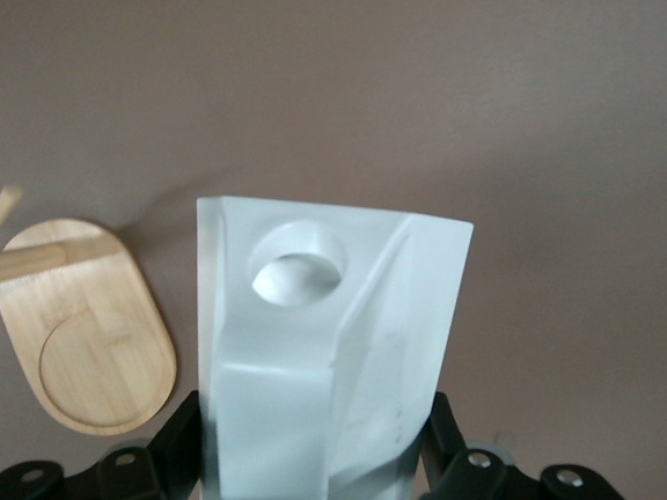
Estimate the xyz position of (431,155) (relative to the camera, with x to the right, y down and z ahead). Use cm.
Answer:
(10.0, -9.6, 45.6)

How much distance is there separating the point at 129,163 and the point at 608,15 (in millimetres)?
505

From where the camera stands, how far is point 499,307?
47.8 centimetres

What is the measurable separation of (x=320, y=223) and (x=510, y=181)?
390 mm

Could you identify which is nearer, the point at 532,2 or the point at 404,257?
the point at 404,257

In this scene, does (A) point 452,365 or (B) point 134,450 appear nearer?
(B) point 134,450

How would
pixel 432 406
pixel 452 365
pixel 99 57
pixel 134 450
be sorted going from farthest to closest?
pixel 452 365 → pixel 99 57 → pixel 432 406 → pixel 134 450

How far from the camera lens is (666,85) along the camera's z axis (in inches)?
18.34

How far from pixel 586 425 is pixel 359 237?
0.51 metres

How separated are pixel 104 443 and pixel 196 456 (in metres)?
0.39

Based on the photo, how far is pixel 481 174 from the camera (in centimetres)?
46.2

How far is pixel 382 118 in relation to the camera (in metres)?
0.45

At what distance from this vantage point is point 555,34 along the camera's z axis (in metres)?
0.45

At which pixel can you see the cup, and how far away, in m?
(319, 322), 0.116 m

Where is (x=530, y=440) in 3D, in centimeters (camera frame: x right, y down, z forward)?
(22.4, 21.6, 49.6)

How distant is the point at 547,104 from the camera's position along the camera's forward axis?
45.9cm

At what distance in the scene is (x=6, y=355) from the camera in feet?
1.45

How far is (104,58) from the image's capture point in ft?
1.39
